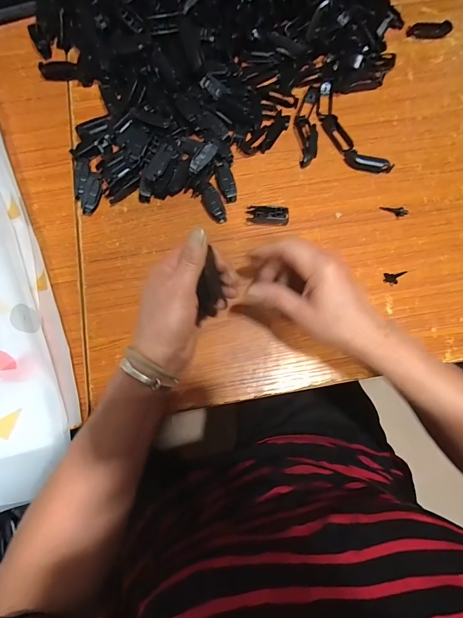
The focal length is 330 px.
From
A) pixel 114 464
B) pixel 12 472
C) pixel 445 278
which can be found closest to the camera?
pixel 114 464

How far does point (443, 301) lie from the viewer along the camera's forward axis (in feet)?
1.209

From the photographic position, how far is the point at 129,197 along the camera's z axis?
0.399m

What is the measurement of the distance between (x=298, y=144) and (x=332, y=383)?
0.969 ft

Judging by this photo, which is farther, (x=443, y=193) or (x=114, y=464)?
(x=443, y=193)

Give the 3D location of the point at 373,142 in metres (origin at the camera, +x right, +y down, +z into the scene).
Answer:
(0.179, -0.209, 0.417)

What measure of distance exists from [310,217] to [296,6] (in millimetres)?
279

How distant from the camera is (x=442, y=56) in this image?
45.2 cm

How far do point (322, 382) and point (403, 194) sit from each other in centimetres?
24.9

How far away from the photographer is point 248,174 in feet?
1.347

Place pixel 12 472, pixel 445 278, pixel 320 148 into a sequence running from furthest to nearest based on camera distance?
pixel 320 148, pixel 445 278, pixel 12 472

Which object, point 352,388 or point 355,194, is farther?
point 352,388

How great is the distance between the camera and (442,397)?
27.9 centimetres

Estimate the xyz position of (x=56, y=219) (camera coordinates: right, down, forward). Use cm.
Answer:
(-20.7, -10.6, 39.3)

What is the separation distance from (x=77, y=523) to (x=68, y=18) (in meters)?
0.584

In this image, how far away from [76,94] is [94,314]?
29.6 centimetres

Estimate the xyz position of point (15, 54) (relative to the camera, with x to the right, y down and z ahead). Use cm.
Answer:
(-29.5, -34.8, 45.2)

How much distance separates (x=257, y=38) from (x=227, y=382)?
42.9 cm

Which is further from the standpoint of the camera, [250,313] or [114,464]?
[250,313]

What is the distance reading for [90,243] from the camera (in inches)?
15.15

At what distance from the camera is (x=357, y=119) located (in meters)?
0.425

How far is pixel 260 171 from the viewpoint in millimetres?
413

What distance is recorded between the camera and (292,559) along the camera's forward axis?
9.02 inches
